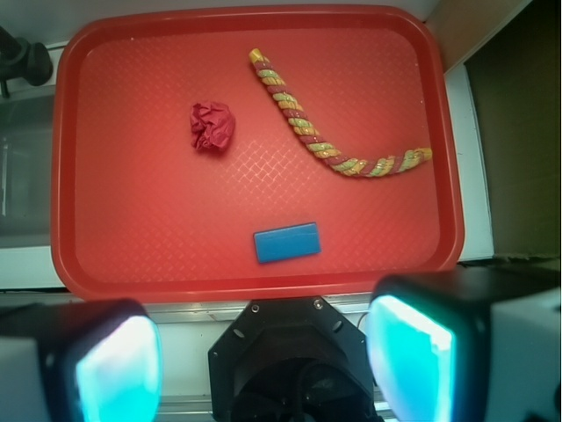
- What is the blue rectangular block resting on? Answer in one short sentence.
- The blue block is resting on the red tray.
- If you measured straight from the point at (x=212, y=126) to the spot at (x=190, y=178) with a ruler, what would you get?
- 0.061 meters
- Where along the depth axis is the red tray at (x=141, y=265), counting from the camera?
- 0.284 meters
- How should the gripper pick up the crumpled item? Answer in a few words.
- Gently, without squashing it
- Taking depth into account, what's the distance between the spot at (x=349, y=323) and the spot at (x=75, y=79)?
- 0.377 meters
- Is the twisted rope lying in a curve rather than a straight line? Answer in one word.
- Yes
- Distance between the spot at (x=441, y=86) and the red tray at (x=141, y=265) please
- 0.359 meters
